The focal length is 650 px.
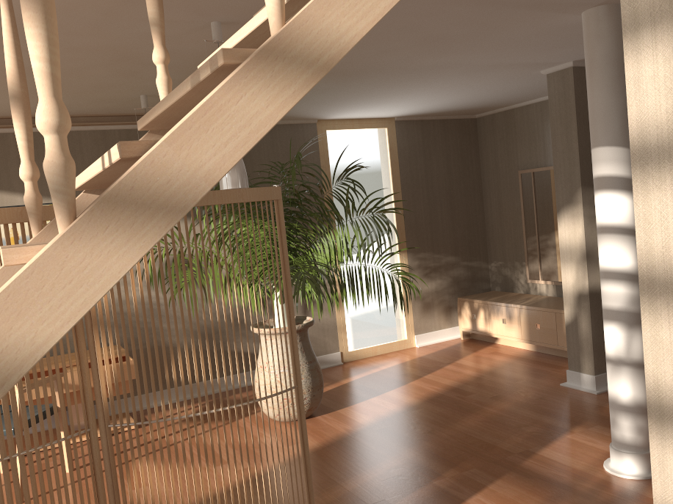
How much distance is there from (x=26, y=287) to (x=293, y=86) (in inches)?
23.3

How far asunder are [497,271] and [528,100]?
1.90 metres

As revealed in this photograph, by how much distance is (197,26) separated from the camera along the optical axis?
316 cm

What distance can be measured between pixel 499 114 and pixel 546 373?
9.42ft

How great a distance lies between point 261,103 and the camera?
1.22 m

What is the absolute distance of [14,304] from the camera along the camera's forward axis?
1036 mm

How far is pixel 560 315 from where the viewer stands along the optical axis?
5.67 meters

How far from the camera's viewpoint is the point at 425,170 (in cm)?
688

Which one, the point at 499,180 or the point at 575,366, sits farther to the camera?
the point at 499,180

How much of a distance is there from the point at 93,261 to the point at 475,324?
5980 millimetres

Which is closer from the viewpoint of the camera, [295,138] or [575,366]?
[575,366]

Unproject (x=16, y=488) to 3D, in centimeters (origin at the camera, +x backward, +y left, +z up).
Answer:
(-206, 101, -75)

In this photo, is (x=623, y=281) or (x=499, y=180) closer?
(x=623, y=281)

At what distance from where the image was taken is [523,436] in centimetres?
406

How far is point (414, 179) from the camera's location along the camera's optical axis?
22.4ft

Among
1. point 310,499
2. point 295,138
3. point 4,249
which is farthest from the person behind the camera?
point 295,138

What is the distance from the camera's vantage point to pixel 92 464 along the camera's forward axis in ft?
7.42

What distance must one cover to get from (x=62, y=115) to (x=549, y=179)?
5.85 meters

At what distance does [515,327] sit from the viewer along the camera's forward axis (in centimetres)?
620

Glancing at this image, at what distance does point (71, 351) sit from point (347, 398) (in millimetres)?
2271

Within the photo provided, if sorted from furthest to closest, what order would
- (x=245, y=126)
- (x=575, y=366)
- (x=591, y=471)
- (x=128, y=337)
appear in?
(x=128, y=337)
(x=575, y=366)
(x=591, y=471)
(x=245, y=126)

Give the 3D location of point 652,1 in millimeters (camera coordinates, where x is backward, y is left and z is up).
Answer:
(-1584, -769, 611)

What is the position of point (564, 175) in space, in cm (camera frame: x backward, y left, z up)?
(-480, -169, 56)
